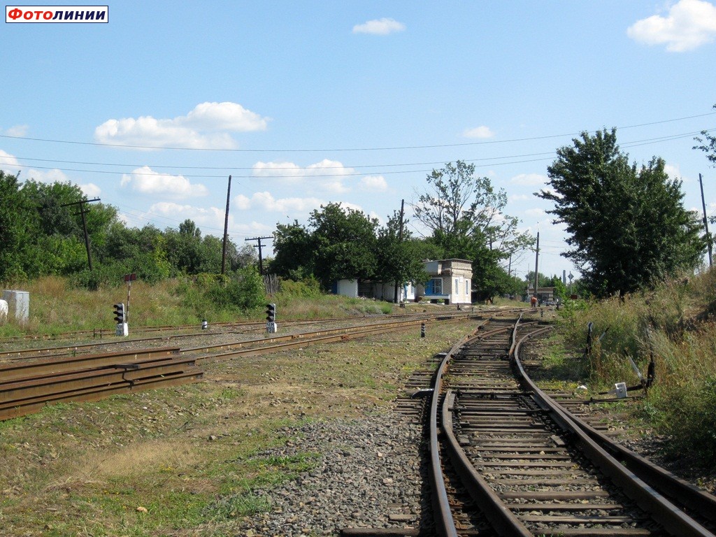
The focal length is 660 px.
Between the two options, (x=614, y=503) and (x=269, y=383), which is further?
(x=269, y=383)

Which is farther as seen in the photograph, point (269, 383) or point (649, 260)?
point (649, 260)

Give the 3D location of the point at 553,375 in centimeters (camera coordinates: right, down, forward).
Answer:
(422, 230, 1437)

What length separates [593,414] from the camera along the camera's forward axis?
381 inches

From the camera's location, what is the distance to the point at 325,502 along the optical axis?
5.73 meters

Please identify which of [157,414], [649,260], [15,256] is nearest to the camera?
[157,414]

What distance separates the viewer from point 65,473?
7008 millimetres

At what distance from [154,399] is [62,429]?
2331mm

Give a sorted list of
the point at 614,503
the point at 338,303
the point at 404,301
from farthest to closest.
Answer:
the point at 404,301 > the point at 338,303 > the point at 614,503

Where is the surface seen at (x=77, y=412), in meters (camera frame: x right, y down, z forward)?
(-3.76, 1.93, 8.91)

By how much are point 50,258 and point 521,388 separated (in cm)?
3967

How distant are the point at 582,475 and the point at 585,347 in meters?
10.4

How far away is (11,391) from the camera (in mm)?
8461

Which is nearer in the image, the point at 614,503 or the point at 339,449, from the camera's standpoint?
the point at 614,503

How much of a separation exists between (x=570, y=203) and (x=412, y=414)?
2330 cm

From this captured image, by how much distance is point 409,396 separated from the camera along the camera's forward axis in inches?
457

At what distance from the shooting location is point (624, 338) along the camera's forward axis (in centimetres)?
1498

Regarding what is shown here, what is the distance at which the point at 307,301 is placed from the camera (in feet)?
143

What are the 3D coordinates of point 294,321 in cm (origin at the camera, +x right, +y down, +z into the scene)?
(-322, 273, 3388)

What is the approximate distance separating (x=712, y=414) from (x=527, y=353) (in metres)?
12.5

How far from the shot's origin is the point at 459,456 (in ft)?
22.4

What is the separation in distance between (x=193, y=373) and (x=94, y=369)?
7.42 feet

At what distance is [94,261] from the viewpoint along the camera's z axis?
58.1 m
